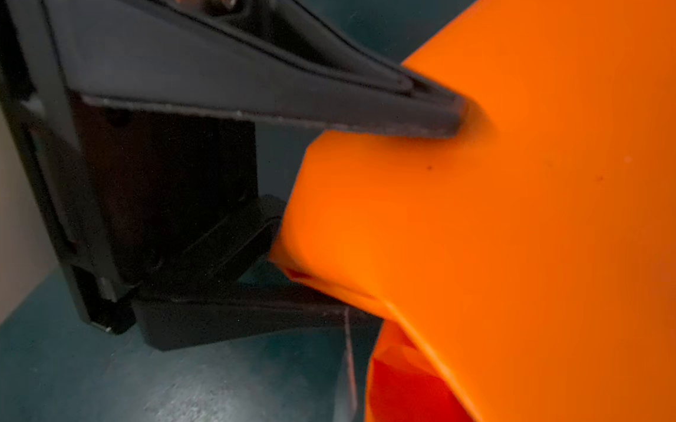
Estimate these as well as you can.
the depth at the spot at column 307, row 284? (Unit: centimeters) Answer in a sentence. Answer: The spot at column 307, row 284 appears at a camera distance of 11.1cm.
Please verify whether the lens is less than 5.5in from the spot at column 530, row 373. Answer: yes
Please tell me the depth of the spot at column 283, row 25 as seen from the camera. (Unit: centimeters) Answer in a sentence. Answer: The camera is separated from the spot at column 283, row 25 by 11.3cm.
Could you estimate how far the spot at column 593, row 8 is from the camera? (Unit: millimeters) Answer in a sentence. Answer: The camera sees the spot at column 593, row 8 at a depth of 105mm.
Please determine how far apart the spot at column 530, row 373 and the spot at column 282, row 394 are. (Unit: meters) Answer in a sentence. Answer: The segment joining the spot at column 530, row 373 and the spot at column 282, row 394 has a length of 0.113m.
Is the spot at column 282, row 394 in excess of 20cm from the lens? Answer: no
